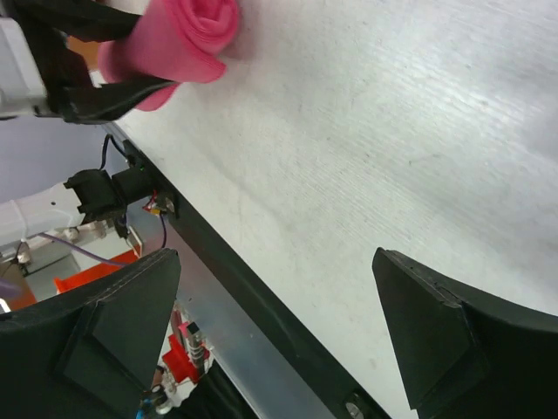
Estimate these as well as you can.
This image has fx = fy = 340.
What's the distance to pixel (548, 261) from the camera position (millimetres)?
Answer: 186 mm
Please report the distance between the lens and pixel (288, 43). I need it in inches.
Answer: 10.3 in
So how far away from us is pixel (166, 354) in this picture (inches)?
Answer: 46.1 in
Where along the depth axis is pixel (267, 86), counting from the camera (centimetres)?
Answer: 30.0 cm
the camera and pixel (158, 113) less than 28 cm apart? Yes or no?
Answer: no
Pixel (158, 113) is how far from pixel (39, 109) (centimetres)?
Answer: 29.2 cm
